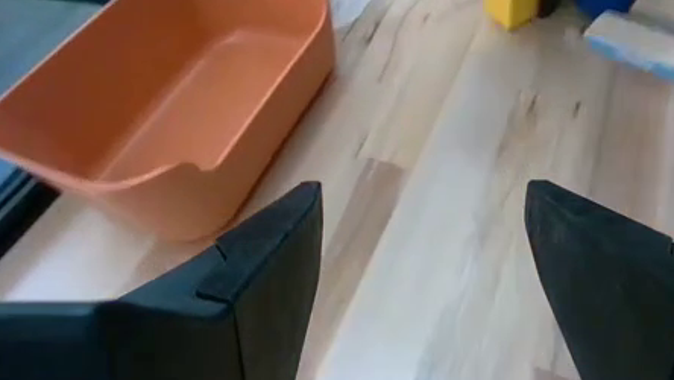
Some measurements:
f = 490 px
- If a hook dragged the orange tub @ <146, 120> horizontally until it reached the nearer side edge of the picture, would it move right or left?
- left
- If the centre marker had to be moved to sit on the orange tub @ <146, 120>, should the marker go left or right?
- left
